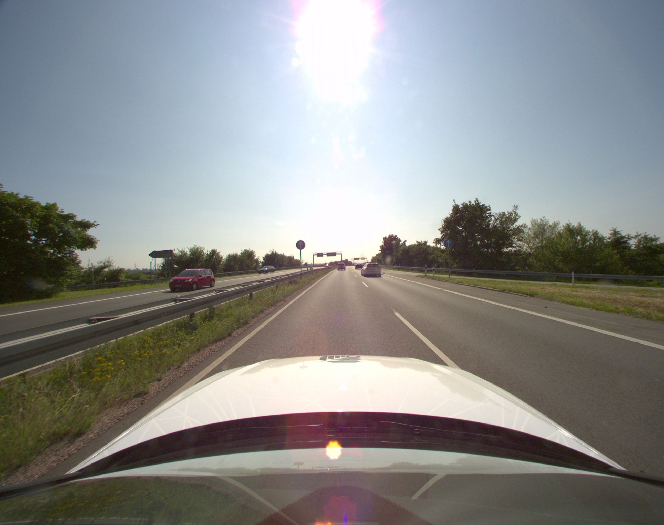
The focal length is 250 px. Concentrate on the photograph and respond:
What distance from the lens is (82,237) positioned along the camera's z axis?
17.0m

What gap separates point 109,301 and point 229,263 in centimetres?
4236

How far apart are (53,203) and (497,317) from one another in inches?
1046

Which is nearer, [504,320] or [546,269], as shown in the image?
[504,320]

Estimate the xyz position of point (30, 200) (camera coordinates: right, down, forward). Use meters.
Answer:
(-18.69, -3.65, 15.18)

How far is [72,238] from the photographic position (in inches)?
612

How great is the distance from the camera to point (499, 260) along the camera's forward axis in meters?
30.3

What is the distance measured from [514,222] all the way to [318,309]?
31.5 metres

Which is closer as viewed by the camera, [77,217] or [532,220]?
[77,217]

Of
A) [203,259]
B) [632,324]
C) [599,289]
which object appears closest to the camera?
[632,324]

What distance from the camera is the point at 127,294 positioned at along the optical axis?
50.4 feet

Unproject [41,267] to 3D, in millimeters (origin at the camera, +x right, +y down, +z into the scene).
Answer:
(-17915, 405, 15060)

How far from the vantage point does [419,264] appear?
44.1 meters

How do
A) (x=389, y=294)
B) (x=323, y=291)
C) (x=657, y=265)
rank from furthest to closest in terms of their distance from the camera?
(x=657, y=265)
(x=323, y=291)
(x=389, y=294)

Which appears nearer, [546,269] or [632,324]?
[632,324]

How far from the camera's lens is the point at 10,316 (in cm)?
905

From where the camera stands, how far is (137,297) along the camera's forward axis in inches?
553

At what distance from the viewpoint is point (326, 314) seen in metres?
7.29

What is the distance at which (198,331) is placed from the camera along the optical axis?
510cm

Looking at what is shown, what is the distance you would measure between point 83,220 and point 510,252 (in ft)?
132

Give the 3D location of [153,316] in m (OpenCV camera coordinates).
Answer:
(-3.28, 0.98, 4.46)

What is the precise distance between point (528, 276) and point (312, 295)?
2383 centimetres

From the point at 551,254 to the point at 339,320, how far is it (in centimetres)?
3015
